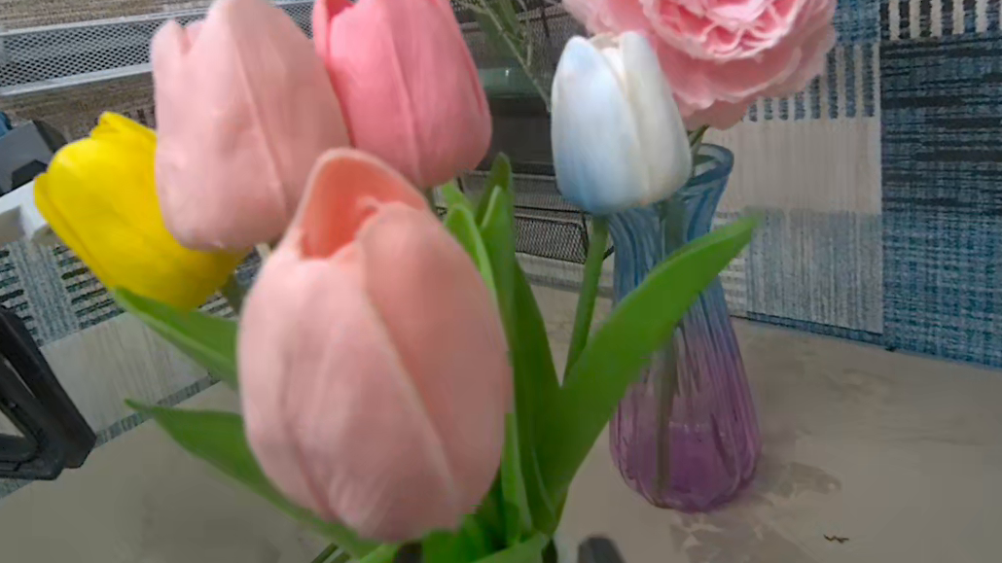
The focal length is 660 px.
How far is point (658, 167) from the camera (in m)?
0.16
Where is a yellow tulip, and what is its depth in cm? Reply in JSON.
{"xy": [97, 196], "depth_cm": 13.6}
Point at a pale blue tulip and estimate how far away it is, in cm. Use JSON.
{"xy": [623, 148], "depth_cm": 15.8}
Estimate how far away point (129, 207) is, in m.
0.14
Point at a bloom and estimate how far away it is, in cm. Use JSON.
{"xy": [375, 382], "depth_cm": 7.0}
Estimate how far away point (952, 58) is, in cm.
53.0
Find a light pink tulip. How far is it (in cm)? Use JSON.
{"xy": [389, 42], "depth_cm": 13.0}
